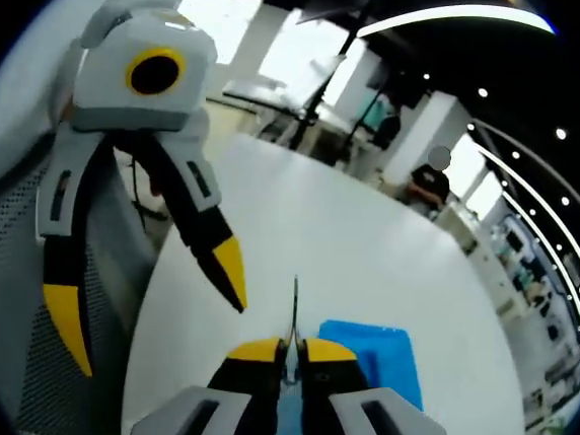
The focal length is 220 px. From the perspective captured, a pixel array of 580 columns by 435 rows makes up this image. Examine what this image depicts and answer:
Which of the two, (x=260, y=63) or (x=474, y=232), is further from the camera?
(x=260, y=63)

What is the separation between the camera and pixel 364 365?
20.0cm

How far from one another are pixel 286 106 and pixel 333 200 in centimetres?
36.3

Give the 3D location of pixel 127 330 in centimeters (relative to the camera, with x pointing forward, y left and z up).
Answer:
(14.4, 16.2, -10.7)

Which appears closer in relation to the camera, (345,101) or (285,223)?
(285,223)

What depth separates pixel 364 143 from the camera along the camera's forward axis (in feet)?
6.428

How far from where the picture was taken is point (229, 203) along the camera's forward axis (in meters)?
0.326

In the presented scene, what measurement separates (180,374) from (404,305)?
356 millimetres

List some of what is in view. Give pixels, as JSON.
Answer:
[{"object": "tweezers", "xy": [295, 313]}]

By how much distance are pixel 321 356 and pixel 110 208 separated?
19.2 centimetres

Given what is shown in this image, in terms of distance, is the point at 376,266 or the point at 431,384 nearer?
the point at 431,384

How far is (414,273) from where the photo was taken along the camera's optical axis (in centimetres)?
42.4

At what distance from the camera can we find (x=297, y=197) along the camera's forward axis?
1.424 feet

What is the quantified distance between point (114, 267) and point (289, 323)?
0.190 metres

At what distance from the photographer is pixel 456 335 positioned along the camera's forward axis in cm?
31.7

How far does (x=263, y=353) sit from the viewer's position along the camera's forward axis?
0.077 m

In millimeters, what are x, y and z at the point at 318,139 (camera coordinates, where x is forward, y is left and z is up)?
(2423, -340, 932)

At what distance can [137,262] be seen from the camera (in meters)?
0.180
